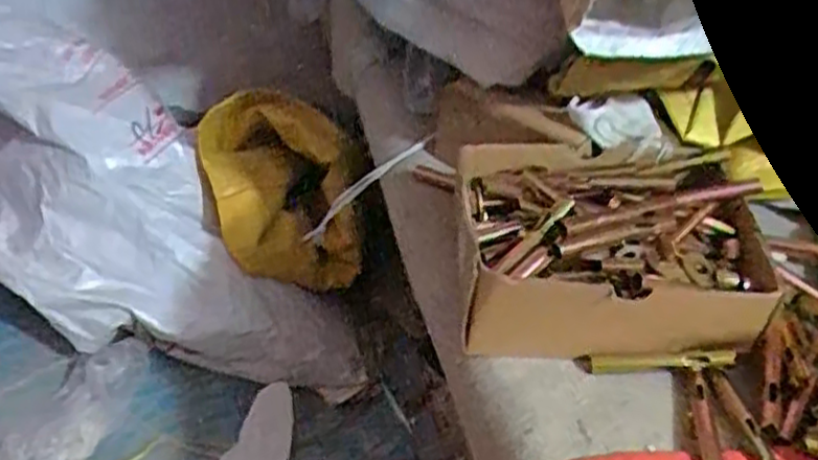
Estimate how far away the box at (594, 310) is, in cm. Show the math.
Edges: (465, 293), (781, 293)
Actual size ≈ 21.6 cm
Size in pixels = 781 − 465 = 316 px
Focal length ≈ 770 px
Depth = focal length × actual size ÷ size in pixels = 770 × 21.6 ÷ 316 = 52.6 cm
